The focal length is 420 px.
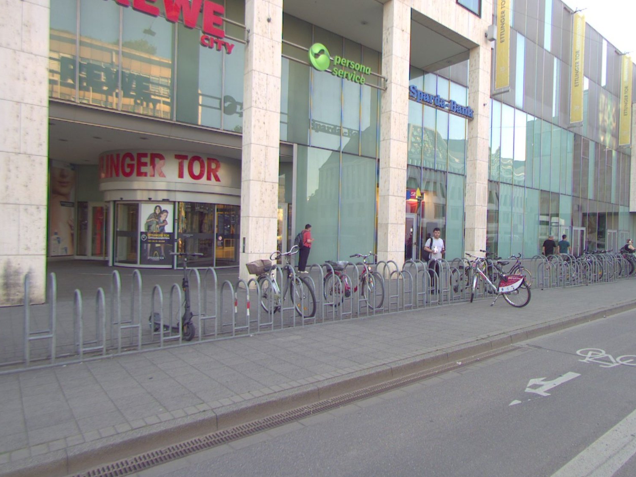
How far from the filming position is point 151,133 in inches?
520

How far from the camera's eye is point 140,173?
1537 cm

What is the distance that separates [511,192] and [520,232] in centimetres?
261

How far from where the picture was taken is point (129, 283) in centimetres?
1137

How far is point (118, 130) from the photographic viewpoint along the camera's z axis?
12995 mm

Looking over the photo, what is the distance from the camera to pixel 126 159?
1545cm

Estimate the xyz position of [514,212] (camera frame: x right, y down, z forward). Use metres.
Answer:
(11.90, -1.48, 24.76)

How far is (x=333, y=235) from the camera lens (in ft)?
54.9

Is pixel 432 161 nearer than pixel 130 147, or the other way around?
pixel 130 147

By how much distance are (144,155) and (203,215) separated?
16.9ft

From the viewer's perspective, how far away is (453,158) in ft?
69.5

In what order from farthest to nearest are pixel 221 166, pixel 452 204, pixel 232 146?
pixel 452 204
pixel 221 166
pixel 232 146

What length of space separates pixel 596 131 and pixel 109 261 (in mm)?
34659

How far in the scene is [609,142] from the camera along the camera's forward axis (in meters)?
33.4

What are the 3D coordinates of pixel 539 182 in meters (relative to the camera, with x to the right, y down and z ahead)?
(14.38, -3.48, 26.45)

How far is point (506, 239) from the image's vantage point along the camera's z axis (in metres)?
24.5

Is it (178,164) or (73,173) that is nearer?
(178,164)

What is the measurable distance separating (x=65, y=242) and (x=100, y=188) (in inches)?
178

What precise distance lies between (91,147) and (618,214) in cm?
4612

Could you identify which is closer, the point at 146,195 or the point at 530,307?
the point at 530,307

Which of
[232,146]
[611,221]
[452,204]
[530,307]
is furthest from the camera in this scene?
[611,221]

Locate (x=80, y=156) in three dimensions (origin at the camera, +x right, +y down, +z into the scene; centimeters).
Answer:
(-953, -320, 1771)

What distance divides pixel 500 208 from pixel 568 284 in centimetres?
1192
